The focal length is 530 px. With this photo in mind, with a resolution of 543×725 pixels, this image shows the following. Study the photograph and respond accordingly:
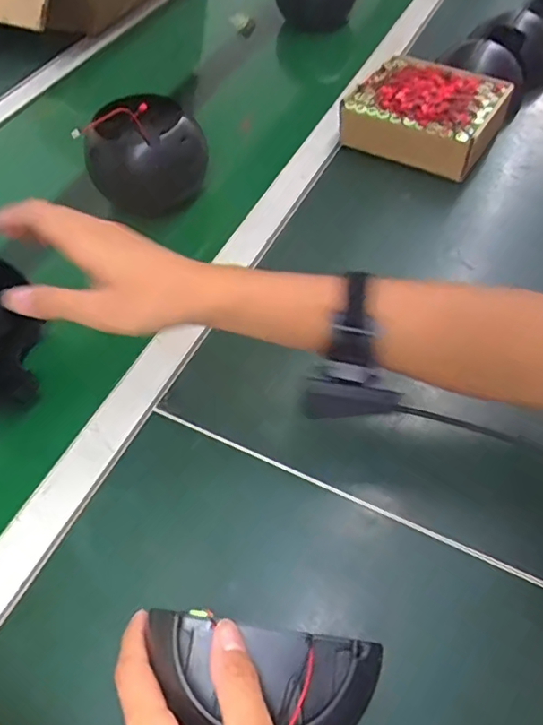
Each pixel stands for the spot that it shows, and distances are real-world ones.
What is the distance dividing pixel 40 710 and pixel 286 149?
1035 mm

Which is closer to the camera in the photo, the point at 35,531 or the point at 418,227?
the point at 35,531

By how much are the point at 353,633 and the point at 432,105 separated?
0.56m

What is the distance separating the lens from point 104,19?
880mm

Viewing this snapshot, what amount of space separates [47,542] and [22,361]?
170 millimetres

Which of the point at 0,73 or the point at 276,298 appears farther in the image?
the point at 0,73

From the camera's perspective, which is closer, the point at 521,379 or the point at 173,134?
the point at 521,379

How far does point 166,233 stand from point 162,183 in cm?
8.5

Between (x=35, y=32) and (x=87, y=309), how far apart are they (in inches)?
27.34

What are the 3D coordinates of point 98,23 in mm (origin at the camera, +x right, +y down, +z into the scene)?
(-282, -549, 870)

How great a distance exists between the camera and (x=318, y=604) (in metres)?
0.37

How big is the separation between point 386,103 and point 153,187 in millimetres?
291

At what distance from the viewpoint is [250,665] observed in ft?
0.87

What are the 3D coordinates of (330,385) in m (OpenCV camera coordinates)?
(0.041, 0.017, 0.377)

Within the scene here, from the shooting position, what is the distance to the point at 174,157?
0.56 m

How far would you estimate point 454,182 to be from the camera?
2.076 feet

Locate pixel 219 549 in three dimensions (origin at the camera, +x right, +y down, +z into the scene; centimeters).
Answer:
(-3.8, 13.9, 39.3)

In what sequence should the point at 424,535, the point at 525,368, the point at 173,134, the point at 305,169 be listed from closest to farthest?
the point at 525,368 < the point at 424,535 < the point at 173,134 < the point at 305,169

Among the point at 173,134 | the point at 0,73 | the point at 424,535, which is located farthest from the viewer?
the point at 0,73

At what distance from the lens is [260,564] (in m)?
0.39

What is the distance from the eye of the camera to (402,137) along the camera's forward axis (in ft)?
2.06

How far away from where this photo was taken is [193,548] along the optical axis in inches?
15.51

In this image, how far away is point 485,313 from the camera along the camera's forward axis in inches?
12.85
